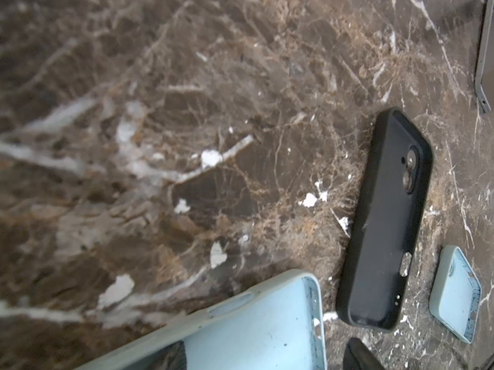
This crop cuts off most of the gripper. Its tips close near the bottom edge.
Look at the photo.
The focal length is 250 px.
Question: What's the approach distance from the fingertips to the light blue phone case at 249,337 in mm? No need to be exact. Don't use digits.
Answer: twenty millimetres

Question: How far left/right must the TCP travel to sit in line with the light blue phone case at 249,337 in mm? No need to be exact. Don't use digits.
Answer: left by six millimetres

